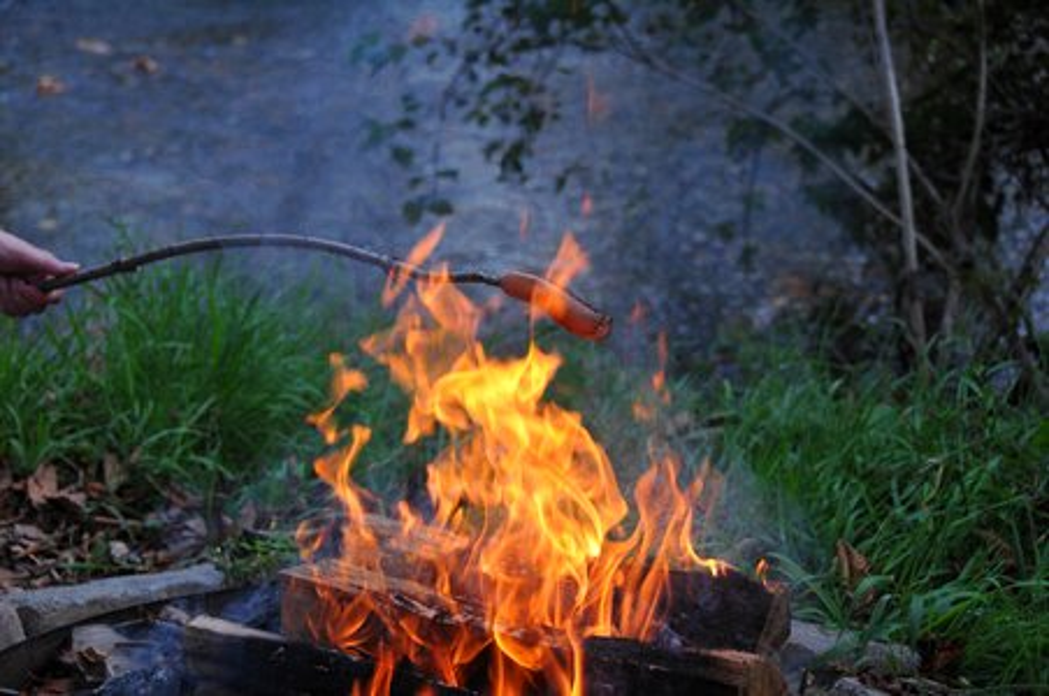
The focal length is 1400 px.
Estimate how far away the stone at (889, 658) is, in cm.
333.2
